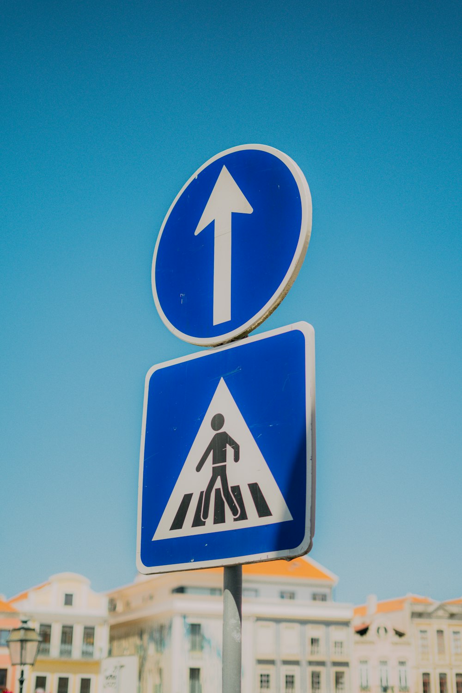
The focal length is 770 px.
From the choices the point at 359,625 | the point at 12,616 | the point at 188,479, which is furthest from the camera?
the point at 359,625

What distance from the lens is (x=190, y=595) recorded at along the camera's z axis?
47.0 metres

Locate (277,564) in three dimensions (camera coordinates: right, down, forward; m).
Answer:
(2.94, 13.81, 48.81)

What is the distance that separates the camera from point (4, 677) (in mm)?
44281

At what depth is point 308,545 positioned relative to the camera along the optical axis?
1435 mm

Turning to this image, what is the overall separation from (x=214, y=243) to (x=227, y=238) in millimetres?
44

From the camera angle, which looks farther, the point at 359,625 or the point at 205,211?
the point at 359,625

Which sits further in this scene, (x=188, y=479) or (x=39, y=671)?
(x=39, y=671)

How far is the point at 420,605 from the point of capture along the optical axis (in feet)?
177

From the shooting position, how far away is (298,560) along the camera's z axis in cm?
4891

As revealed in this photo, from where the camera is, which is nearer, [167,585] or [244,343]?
[244,343]

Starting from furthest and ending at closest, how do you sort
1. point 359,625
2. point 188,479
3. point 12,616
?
point 359,625
point 12,616
point 188,479

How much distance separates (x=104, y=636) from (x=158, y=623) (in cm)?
456

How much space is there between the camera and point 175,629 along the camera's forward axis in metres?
45.5

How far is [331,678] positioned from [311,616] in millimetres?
4236

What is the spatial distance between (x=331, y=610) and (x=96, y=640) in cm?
1496

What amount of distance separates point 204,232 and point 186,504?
2.25 ft

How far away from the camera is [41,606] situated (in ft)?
155

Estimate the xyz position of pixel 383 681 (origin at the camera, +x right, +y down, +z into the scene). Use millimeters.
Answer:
(10162, 22375, 51500)

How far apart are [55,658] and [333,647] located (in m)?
17.4

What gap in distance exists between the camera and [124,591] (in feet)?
167

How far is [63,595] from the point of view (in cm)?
4822

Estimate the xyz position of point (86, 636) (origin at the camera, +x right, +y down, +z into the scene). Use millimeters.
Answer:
(-9052, 18119, 48219)
